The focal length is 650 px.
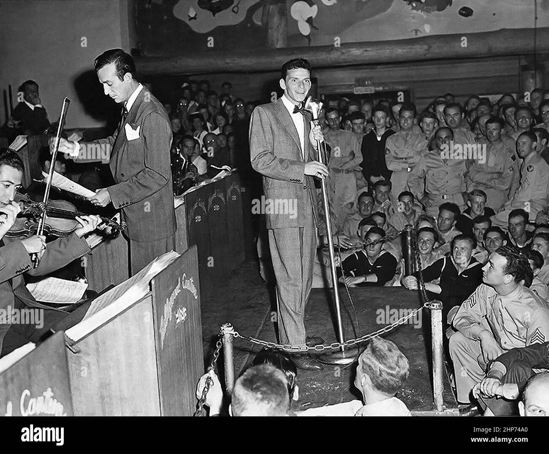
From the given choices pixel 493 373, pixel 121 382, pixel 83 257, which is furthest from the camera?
pixel 83 257

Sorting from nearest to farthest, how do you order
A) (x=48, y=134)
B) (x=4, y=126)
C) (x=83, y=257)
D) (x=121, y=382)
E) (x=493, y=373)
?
(x=121, y=382)
(x=493, y=373)
(x=83, y=257)
(x=48, y=134)
(x=4, y=126)

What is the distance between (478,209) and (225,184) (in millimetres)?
2439

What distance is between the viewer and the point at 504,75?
33.7 ft

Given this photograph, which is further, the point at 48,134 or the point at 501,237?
the point at 48,134

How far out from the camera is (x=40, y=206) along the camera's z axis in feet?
10.1

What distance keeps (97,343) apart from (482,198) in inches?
182

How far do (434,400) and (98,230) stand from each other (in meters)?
2.35

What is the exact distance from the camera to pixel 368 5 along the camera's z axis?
10.5 meters

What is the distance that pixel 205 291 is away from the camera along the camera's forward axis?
5445 millimetres

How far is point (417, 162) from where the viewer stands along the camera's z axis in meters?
7.39

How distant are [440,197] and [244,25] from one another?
206 inches

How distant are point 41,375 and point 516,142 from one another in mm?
6273

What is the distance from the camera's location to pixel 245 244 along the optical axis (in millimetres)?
6676

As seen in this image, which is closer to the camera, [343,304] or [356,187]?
[343,304]

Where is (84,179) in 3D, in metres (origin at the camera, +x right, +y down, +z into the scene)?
(-1.70, -0.42, 5.80)

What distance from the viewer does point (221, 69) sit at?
394 inches

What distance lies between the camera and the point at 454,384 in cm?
408

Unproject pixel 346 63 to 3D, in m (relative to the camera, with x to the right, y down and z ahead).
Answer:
(1.07, -2.45, 9.74)

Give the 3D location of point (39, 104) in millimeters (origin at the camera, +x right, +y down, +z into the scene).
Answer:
(-3483, -1815, 9609)

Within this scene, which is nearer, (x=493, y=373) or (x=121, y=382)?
(x=121, y=382)

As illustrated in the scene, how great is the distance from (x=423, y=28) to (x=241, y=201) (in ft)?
17.6

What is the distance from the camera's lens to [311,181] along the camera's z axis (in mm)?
3789
